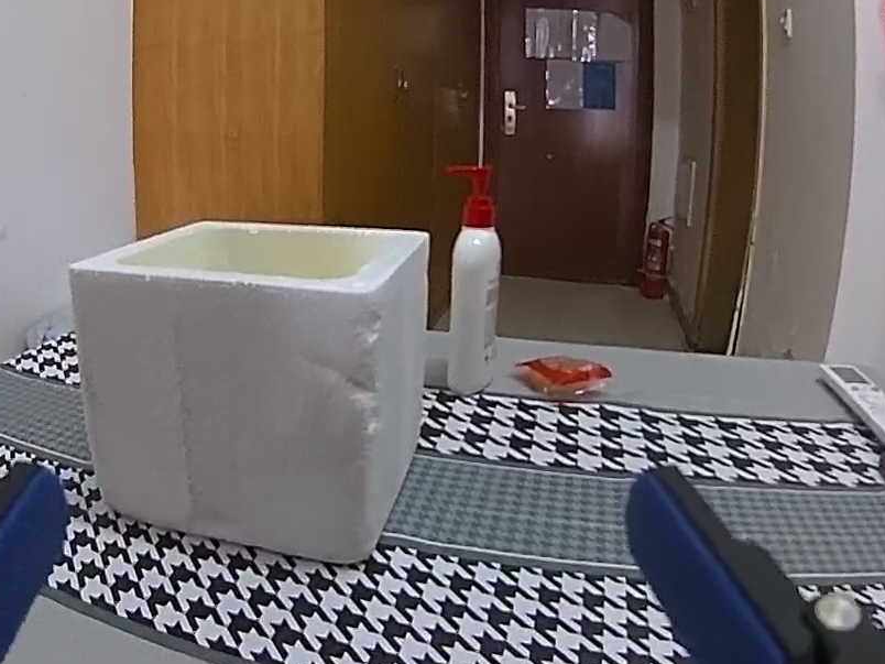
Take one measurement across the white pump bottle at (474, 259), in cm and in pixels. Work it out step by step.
True size ≈ 20.1 cm
Edge pixels: (472, 392), (477, 163)
Size in the image = √((477 − 472)² + (392 − 163)²) = 229 px
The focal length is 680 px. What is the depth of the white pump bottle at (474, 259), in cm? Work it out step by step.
Distance from the camera = focal length × true size / size in the image = 680 × 20.1 / 229 = 59.7 cm
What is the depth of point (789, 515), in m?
0.361
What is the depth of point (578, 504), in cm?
40.8
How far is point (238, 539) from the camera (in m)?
0.366
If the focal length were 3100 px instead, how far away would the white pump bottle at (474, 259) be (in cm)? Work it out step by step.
Distance from the camera = focal length × true size / size in the image = 3100 × 20.1 / 229 = 272.1 cm
